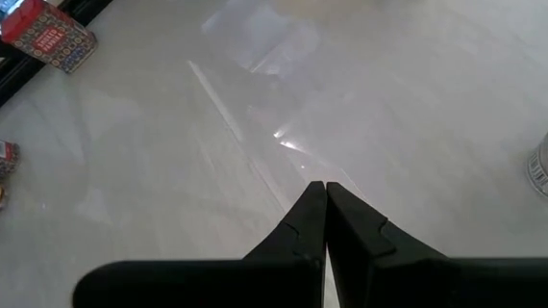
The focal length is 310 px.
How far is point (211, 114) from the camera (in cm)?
31.5
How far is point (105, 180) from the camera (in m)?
0.343
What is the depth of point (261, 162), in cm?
27.3
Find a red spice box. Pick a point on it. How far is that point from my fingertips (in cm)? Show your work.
Where the fingertips would meet: pixel (326, 194), depth ~ 10.9 cm
Red spice box: pixel (40, 30), depth ~ 39.4 cm
Forward = object depth - fingertip depth = 39.4 - 10.9 = 28.5 cm
Right of the fingertips ~ -33.7 cm
Down from the fingertips ~ -16.0 cm
Straight-line distance = sqrt(forward**2 + right**2 + down**2) = sqrt(28.5**2 + (-33.7)**2 + (-16.0)**2) = 46.9 cm
